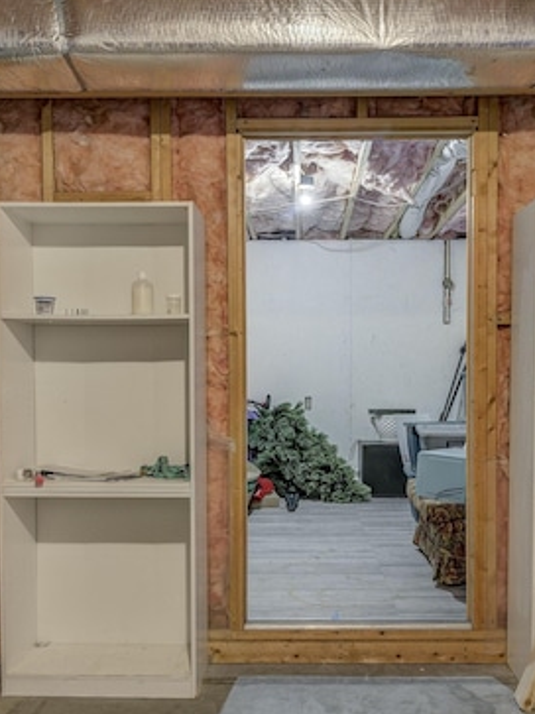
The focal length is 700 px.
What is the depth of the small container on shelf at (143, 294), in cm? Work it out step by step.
Edge pixels: (143, 272), (142, 315)
Actual size ≈ 16.2 cm
Size in pixels = √((143 − 142)² + (315 − 272)²) = 43 px
Depth = focal length × actual size / size in pixels = 700 × 16.2 / 43 = 263.7 cm
